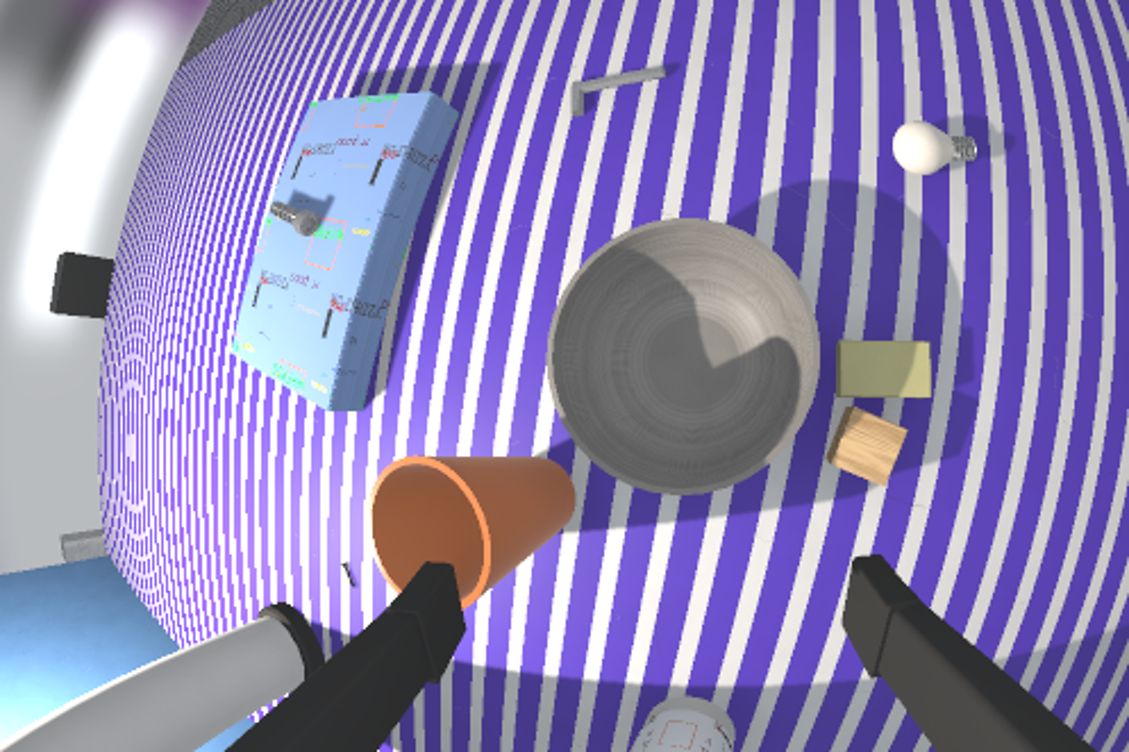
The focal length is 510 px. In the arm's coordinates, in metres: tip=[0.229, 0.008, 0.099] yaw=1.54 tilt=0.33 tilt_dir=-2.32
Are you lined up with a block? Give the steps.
Block: pixel (882, 369)
Going straight down, the gripper lands at: (726, 490)
Gap right in the image ≈ 0.079 m
Gap up in the image ≈ 0.061 m
Image right, in the arm's axes = (cos(yaw), sin(yaw)) = (cos(1.54), sin(1.54)) = (0.031, 1.000)
Image up, in the arm's axes = (-sin(yaw), cos(yaw)) = (-1.000, 0.031)
Move = gap right × image right + gap up × image up = 0.079 × (0.031, 1.000) + 0.061 × (-1.000, 0.031) = (-0.059, 0.081) m
Target = tip + move = (0.229, 0.008) + (-0.059, 0.081) = (0.170, 0.089) m
Distance to move = √((-0.059)² + 0.081²) = 0.100 m
Lined up (within 0.02 m)? 0.100 ≥ 0.02, so no
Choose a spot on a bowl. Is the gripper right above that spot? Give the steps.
Bowl: pixel (682, 357)
Going straight down, the gripper lands at: (726, 490)
Gap right in the image ≈ -0.022 m
Gap up in the image ≈ 0.070 m
Image right, in the arm's axes = (cos(yaw), sin(yaw)) = (cos(1.54), sin(1.54)) = (0.031, 1.000)
Image up, in the arm's axes = (-sin(yaw), cos(yaw)) = (-1.000, 0.031)
Move = gap right × image right + gap up × image up = -0.022 × (0.031, 1.000) + 0.070 × (-1.000, 0.031) = (-0.071, -0.020) m
Target = tip + move = (0.229, 0.008) + (-0.071, -0.020) = (0.158, -0.012) m
Distance to move = √((-0.071)² + (-0.020)²) = 0.074 m
Lined up (within 0.02 m)? 0.074 ≥ 0.02, so no
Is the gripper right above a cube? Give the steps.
Cube: pixel (866, 446)
Going straight down, the gripper lands at: (726, 490)
Gap right in the image ≈ 0.068 m
Gap up in the image ≈ 0.025 m
Image right, in the arm's axes = (cos(yaw), sin(yaw)) = (cos(1.54), sin(1.54)) = (0.031, 1.000)
Image up, in the arm's axes = (-sin(yaw), cos(yaw)) = (-1.000, 0.031)
Move = gap right × image right + gap up × image up = 0.068 × (0.031, 1.000) + 0.025 × (-1.000, 0.031) = (-0.023, 0.069) m
Target = tip + move = (0.229, 0.008) + (-0.023, 0.069) = (0.206, 0.077) m
Distance to move = √((-0.023)² + 0.069²) = 0.073 m
Lined up (within 0.02 m)? 0.073 ≥ 0.02, so no
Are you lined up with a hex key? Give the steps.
Hex key: pixel (609, 85)
Going straight down, the gripper lands at: (726, 490)
Gap right in the image ≈ -0.061 m
Gap up in the image ≈ 0.247 m
Image right, in the arm's axes = (cos(yaw), sin(yaw)) = (cos(1.54), sin(1.54)) = (0.031, 1.000)
Image up, in the arm's axes = (-sin(yaw), cos(yaw)) = (-1.000, 0.031)
Move = gap right × image right + gap up × image up = -0.061 × (0.031, 1.000) + 0.247 × (-1.000, 0.031) = (-0.249, -0.053) m
Target = tip + move = (0.229, 0.008) + (-0.249, -0.053) = (-0.020, -0.045) m
Distance to move = √((-0.249)² + (-0.053)²) = 0.255 m
Lined up (within 0.02 m)? 0.255 ≥ 0.02, so no
